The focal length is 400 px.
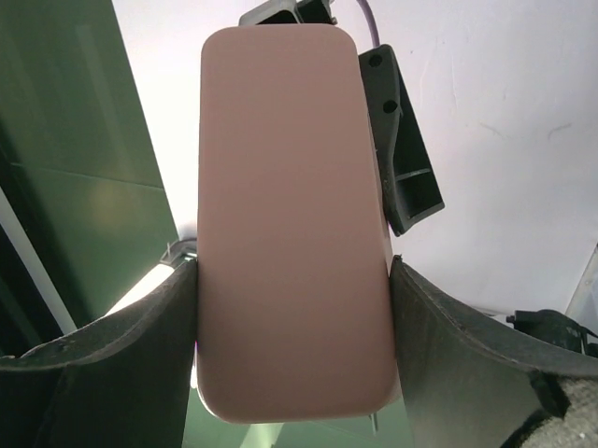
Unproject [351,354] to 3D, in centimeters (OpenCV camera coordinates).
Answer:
(1.7, 4.1, 12.6)

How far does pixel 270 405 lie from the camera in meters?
0.123

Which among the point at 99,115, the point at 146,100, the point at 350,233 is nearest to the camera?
the point at 350,233

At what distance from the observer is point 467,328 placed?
86mm

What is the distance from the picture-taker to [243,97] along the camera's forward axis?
14.9cm

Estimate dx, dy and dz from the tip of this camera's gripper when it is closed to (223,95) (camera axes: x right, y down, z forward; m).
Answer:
(-0.028, -0.065, 0.000)

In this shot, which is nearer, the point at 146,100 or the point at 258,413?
the point at 258,413

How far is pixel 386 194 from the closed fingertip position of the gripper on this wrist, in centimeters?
5.5

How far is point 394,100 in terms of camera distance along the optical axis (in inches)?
8.33

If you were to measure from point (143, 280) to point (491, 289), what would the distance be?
0.781 metres

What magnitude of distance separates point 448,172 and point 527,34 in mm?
242

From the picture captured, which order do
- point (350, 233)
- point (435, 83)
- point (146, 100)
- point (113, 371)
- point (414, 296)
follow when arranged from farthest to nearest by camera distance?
point (146, 100), point (435, 83), point (350, 233), point (414, 296), point (113, 371)

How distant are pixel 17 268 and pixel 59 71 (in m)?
1.100

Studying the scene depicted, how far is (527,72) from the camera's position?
23.07 inches

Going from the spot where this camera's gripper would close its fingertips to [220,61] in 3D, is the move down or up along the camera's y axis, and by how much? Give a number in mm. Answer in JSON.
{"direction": "up", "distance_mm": 79}

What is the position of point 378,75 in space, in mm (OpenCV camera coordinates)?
(44, -82, 222)

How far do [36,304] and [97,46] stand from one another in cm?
144.4

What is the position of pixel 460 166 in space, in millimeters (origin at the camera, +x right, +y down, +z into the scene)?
(284, -101, 704)

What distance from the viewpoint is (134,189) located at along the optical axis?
4.561 ft

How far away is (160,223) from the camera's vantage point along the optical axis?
143.3 cm

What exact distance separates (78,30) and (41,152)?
22.41 inches

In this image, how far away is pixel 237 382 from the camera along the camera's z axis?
0.404 ft

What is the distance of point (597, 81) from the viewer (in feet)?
1.836

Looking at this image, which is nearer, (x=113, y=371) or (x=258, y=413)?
(x=113, y=371)

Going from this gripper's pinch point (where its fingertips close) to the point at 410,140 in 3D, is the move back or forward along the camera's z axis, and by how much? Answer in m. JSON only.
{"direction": "forward", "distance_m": 0.080}

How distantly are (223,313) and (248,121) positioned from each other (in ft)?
0.223
